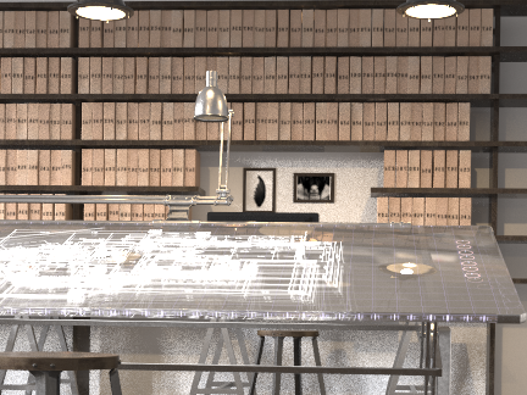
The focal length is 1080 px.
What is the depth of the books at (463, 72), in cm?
636.6
